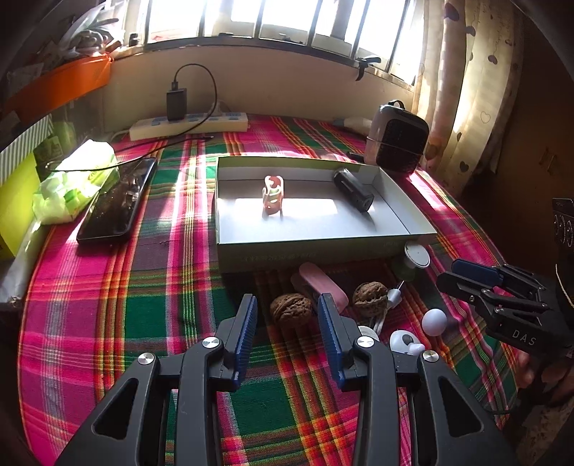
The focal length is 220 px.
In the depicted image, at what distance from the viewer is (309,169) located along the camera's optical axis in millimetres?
289

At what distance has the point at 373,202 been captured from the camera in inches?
11.70

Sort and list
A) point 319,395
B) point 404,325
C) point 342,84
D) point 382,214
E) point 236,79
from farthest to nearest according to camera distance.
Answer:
point 342,84
point 236,79
point 382,214
point 404,325
point 319,395

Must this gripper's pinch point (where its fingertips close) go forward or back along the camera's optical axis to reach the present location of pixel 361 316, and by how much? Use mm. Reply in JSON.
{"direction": "forward", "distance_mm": 43}

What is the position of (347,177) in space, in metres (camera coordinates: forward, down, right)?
(0.276, -0.087, 0.081)

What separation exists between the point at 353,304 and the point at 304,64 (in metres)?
0.582

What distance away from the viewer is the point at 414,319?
17.8 cm

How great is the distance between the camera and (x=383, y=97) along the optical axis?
1.801 feet

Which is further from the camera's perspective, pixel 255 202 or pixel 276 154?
pixel 276 154

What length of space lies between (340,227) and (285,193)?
0.080 m

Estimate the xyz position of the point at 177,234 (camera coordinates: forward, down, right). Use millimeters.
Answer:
(199, -9, -107)

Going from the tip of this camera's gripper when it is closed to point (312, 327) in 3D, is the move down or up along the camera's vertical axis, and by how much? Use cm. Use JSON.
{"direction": "down", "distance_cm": 3.0}

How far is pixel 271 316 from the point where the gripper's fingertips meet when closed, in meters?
0.029

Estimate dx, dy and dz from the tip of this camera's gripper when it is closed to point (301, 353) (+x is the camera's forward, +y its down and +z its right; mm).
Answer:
(16, 45, 11)

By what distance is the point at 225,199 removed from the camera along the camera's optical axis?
0.243 m

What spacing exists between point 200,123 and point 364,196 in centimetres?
33.9

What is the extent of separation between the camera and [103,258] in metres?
0.162

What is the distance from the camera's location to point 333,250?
0.189 meters

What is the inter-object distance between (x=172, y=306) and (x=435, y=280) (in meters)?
0.275

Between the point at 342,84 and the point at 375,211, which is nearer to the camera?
the point at 375,211

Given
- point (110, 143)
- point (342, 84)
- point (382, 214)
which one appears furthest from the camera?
point (342, 84)

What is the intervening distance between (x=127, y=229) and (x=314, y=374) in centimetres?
21.2

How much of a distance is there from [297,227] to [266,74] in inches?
18.28

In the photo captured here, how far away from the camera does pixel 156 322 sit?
0.456ft

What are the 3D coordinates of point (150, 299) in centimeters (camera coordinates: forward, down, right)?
(15.0, 4.5, -11.0)

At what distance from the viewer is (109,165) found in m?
0.226

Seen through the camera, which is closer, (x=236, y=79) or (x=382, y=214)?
(x=382, y=214)
